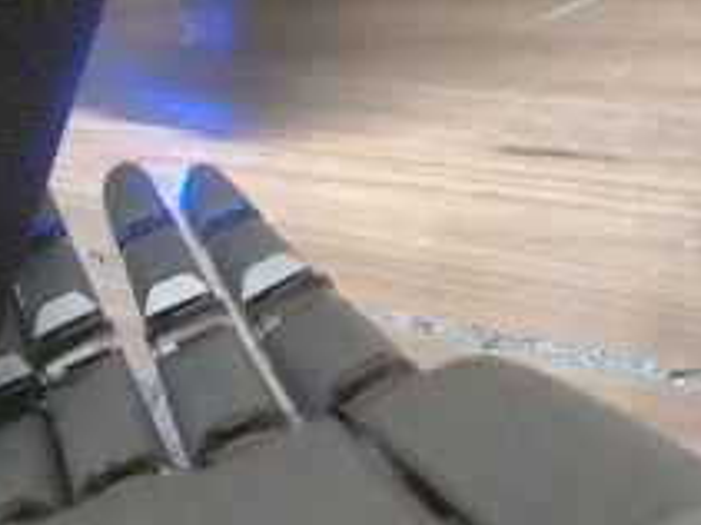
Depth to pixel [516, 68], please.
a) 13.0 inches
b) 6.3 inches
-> b
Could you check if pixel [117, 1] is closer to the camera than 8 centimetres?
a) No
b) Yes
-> a
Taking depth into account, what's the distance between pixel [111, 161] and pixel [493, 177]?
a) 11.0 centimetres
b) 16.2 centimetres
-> a
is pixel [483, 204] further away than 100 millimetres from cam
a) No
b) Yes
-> b
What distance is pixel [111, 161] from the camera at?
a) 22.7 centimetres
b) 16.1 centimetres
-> a
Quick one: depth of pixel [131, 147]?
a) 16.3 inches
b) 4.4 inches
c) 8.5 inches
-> c
